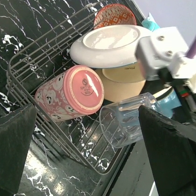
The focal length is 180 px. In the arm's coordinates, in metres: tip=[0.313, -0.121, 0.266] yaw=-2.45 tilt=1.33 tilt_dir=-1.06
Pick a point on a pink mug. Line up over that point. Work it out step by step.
Pink mug: pixel (71, 91)
Where the gripper would land: (11, 138)
Gap right in the image ≈ 0.047 m
Gap up in the image ≈ 0.062 m
Image right, in the arm's axes = (cos(yaw), sin(yaw)) = (cos(-2.45), sin(-2.45)) = (-0.770, -0.638)
Image up, in the arm's axes = (-sin(yaw), cos(yaw)) = (0.638, -0.770)
Move = gap right × image right + gap up × image up = 0.047 × (-0.770, -0.638) + 0.062 × (0.638, -0.770) = (0.003, -0.078) m
New position = tip + move = (0.313, -0.121) + (0.003, -0.078) = (0.316, -0.199) m
Length of the move = √(0.003² + (-0.078)²) = 0.078 m
Lined up before moving (within 0.02 m)? 0.078 ≥ 0.02, so no
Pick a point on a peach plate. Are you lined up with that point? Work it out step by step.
Peach plate: pixel (119, 88)
Where the gripper would land: (11, 138)
Gap right in the image ≈ 0.172 m
Gap up in the image ≈ 0.104 m
Image right, in the arm's axes = (cos(yaw), sin(yaw)) = (cos(-2.45), sin(-2.45)) = (-0.770, -0.638)
Image up, in the arm's axes = (-sin(yaw), cos(yaw)) = (0.638, -0.770)
Move = gap right × image right + gap up × image up = 0.172 × (-0.770, -0.638) + 0.104 × (0.638, -0.770) = (-0.066, -0.190) m
New position = tip + move = (0.313, -0.121) + (-0.066, -0.190) = (0.247, -0.311) m
Length of the move = √((-0.066)² + (-0.190)²) = 0.201 m
Lined up (within 0.02 m)? 0.201 ≥ 0.02, so no
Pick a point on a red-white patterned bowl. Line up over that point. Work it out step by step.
Red-white patterned bowl: pixel (115, 16)
Where the gripper would land: (11, 138)
Gap right in the image ≈ 0.204 m
Gap up in the image ≈ 0.349 m
Image right, in the arm's axes = (cos(yaw), sin(yaw)) = (cos(-2.45), sin(-2.45)) = (-0.770, -0.638)
Image up, in the arm's axes = (-sin(yaw), cos(yaw)) = (0.638, -0.770)
Move = gap right × image right + gap up × image up = 0.204 × (-0.770, -0.638) + 0.349 × (0.638, -0.770) = (0.066, -0.399) m
New position = tip + move = (0.313, -0.121) + (0.066, -0.399) = (0.379, -0.520) m
Length of the move = √(0.066² + (-0.399)²) = 0.404 m
Lined up before moving (within 0.02 m)? 0.404 ≥ 0.02, so no
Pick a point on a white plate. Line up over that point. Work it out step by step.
White plate: pixel (104, 46)
Where the gripper would land: (11, 138)
Gap right in the image ≈ 0.133 m
Gap up in the image ≈ 0.194 m
Image right, in the arm's axes = (cos(yaw), sin(yaw)) = (cos(-2.45), sin(-2.45)) = (-0.770, -0.638)
Image up, in the arm's axes = (-sin(yaw), cos(yaw)) = (0.638, -0.770)
Move = gap right × image right + gap up × image up = 0.133 × (-0.770, -0.638) + 0.194 × (0.638, -0.770) = (0.021, -0.234) m
New position = tip + move = (0.313, -0.121) + (0.021, -0.234) = (0.334, -0.355) m
Length of the move = √(0.021² + (-0.234)²) = 0.235 m
Lined up before moving (within 0.02 m)? 0.235 ≥ 0.02, so no
